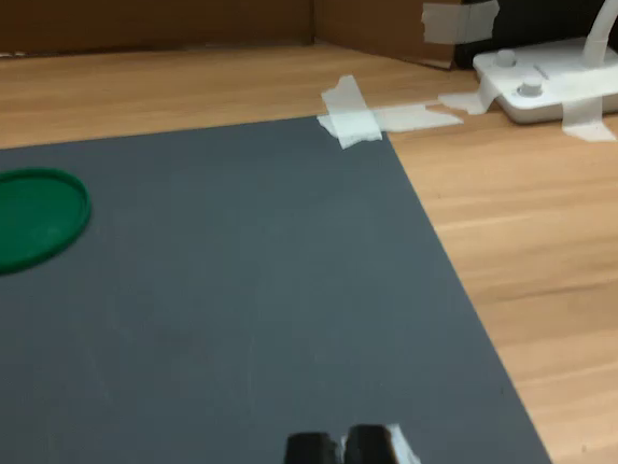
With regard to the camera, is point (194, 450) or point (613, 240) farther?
point (613, 240)

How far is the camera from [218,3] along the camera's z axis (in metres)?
0.538

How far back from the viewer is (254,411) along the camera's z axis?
290 mm

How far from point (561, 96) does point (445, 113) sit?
80 mm

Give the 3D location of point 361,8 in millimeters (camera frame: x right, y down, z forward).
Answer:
(42, -181, 531)

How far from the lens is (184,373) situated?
306mm

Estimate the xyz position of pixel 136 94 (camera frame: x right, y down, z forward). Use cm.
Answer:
(-13.3, -10.6, 50.5)

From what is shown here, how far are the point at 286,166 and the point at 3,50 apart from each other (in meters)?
0.290

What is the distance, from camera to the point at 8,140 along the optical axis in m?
0.457

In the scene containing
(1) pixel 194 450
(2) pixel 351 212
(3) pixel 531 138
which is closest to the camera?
(1) pixel 194 450

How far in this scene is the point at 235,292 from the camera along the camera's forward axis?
0.344m

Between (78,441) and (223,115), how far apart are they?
267mm

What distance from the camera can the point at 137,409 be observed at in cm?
29.2

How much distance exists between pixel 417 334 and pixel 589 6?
0.338 metres

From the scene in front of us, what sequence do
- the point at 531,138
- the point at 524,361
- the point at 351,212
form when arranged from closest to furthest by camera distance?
the point at 524,361
the point at 351,212
the point at 531,138

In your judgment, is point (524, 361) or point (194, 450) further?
point (524, 361)

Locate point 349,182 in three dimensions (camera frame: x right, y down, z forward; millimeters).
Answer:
(26, -32, 416)

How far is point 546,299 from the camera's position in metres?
0.340

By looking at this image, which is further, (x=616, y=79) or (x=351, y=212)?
(x=616, y=79)

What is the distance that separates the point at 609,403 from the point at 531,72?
0.279 metres

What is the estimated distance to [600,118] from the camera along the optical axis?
1.544 feet

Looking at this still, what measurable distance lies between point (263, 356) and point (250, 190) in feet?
0.429

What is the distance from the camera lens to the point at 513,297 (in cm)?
34.1
